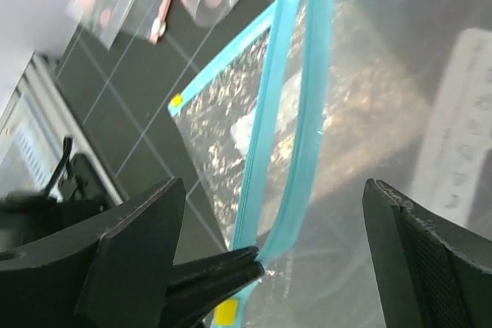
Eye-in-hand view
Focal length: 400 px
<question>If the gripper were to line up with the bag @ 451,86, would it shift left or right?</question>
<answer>right</answer>
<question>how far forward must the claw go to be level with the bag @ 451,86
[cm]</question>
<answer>13.7 cm</answer>
